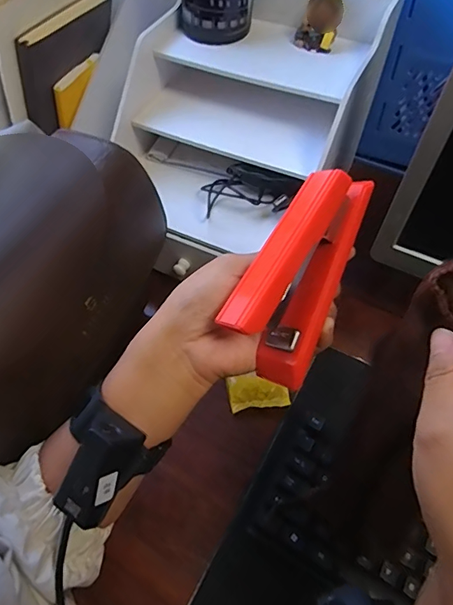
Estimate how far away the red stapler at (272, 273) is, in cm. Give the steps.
Opposite edges: (333, 168), (258, 376)
Real size ~ 13.5 cm
Size in the image = sqrt((333 - 258)**2 + (376 - 168)**2) = 221 px
Focal length ~ 450 px
Distance from the camera = focal length * real size / size in the image = 450 * 13.5 / 221 = 27.5 cm
